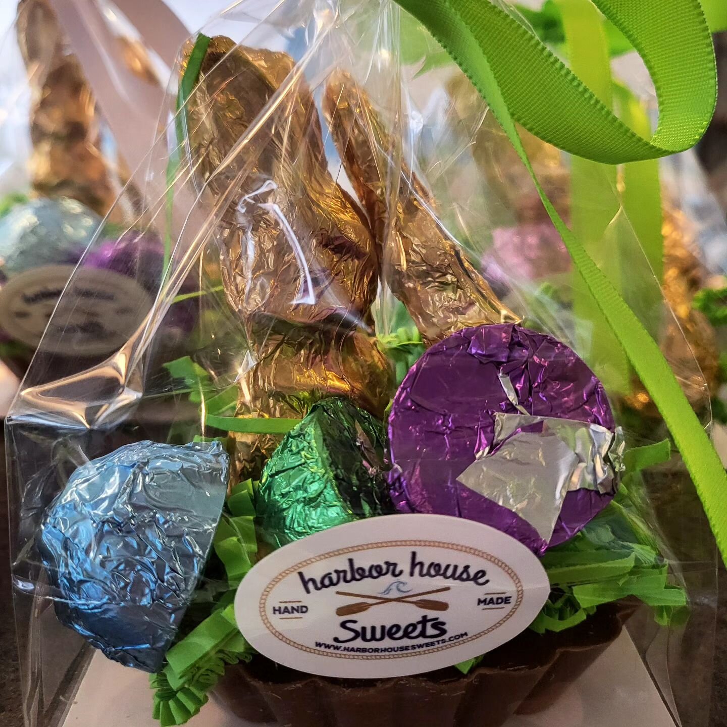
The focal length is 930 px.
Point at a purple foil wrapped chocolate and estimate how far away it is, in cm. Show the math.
Pixel: (469, 424)
Opposite edges: (396, 398), (618, 470)
Size in pixels = √((618 - 396)² + (470 - 398)²) = 233 px
Actual size ≈ 3.6 cm
Distance = focal length × actual size / size in pixels = 930 × 3.6 / 233 = 14.4 cm
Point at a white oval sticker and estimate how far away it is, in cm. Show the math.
Pixel: (390, 595)
Opposite edges: (235, 613), (547, 578)
Size in pixels = √((547 - 235)² + (613 - 578)²) = 314 px
Actual size ≈ 4.8 cm
Distance = focal length × actual size / size in pixels = 930 × 4.8 / 314 = 14.2 cm
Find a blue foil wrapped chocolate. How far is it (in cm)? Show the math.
Pixel: (133, 543)
Opposite edges: (96, 646), (172, 446)
Size in pixels = √((172 - 96)² + (646 - 446)²) = 214 px
Actual size ≈ 3.2 cm
Distance = focal length × actual size / size in pixels = 930 × 3.2 / 214 = 13.9 cm
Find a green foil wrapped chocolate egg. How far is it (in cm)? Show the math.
Pixel: (323, 474)
Opposite edges: (266, 539), (372, 417)
Size in pixels = √((372 - 266)² + (539 - 417)²) = 162 px
Actual size ≈ 2.5 cm
Distance = focal length × actual size / size in pixels = 930 × 2.5 / 162 = 14.4 cm
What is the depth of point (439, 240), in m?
0.17
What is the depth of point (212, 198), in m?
0.17
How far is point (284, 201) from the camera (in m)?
0.17
